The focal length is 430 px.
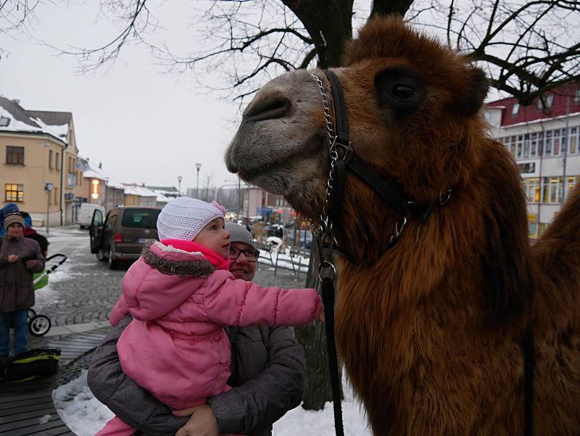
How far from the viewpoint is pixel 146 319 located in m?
1.91

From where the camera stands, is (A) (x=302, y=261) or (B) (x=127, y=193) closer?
(A) (x=302, y=261)

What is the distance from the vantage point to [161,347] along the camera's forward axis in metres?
1.89

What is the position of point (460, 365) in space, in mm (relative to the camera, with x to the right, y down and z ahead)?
(548, 474, 1399)

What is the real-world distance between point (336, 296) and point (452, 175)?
2.26ft

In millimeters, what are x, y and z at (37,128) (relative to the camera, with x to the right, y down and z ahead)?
(-24605, -8755, 42281)

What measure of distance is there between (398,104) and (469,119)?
0.26 metres

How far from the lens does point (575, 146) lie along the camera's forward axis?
3497cm

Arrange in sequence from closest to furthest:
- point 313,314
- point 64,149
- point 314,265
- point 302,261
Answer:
1. point 313,314
2. point 314,265
3. point 302,261
4. point 64,149

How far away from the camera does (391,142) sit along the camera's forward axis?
1520 millimetres

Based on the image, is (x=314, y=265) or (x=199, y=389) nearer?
(x=199, y=389)

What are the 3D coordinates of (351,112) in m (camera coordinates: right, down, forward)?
(0.22, -0.37, 1.54)

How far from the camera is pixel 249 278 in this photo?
2.74 m

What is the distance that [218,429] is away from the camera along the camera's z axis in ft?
6.17

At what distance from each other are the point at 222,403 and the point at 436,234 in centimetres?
120

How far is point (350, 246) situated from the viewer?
1.55 metres

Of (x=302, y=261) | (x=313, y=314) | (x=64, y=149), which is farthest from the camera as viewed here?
(x=64, y=149)

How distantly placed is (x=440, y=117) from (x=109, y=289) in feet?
40.9

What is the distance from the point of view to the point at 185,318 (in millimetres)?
1909

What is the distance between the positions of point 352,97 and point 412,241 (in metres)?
0.56

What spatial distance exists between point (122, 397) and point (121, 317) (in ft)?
1.84

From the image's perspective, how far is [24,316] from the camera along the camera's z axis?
20.8 feet
